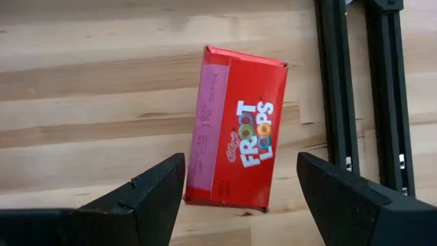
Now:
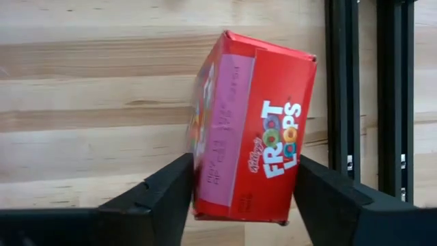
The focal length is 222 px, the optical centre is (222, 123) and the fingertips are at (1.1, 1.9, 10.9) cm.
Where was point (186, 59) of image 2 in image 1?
[191, 73]
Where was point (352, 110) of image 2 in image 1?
[347, 112]
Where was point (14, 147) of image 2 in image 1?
[41, 158]
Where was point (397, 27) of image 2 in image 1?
[385, 35]
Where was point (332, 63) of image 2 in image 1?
[326, 70]
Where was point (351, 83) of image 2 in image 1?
[345, 88]
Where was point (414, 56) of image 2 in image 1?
[405, 60]
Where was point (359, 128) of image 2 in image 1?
[355, 130]
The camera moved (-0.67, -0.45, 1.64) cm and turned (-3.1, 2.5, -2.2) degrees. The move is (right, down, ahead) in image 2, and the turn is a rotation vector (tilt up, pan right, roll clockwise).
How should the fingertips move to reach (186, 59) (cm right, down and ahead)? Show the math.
Same point in image 1: (191, 73)
Lens distortion: small
Without the rotation = (191, 73) rotated by (3.1, -2.5, 2.2) degrees = (183, 58)
Parallax in x = 183 − 186 = -3 px, too small to triangulate
Depth by eye ≈ 20.4 cm
Right of the camera = (x − centre x) × depth / focal length = (186 − 222) × 20.4 / 222 = -3.3 cm
Down from the camera = (y − centre y) × depth / focal length = (59 − 123) × 20.4 / 222 = -5.9 cm
Offset = (right, down, depth) − fingertips = (-3.3, -5.9, 20.4) − (1.1, 1.9, 10.9) = (-4.4, -7.8, 9.5) cm
Would closing now pinch that exact spot? no
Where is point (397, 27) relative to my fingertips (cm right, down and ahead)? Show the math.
Same point in image 1: (385, 35)
Lens distortion: small
Without the rotation = (385, 35) rotated by (3.1, -2.5, 2.2) degrees = (377, 30)
Parallax in x = 377 − 397 = -20 px
Pixels from centre = 377 − 222 = 155 px
Depth = (focal length × move right − pixels from centre × move ahead) / parallax = (222 × (-0.67) − 155 × 1.64) / (-20) = (-148.74 − 254.2) / (-20) = -402.94 / (-20) = 20.1 cm
Right of the camera = (x − centre x) × depth / focal length = (397 − 222) × 20.1 / 222 = 15.8 cm
Down from the camera = (y − centre y) × depth / focal length = (27 − 123) × 20.1 / 222 = -8.7 cm
Offset = (right, down, depth) − fingertips = (15.8, -8.7, 20.1) − (1.1, 1.9, 10.9) = (14.7, -10.6, 9.2) cm
Would closing now pinch that exact spot? no
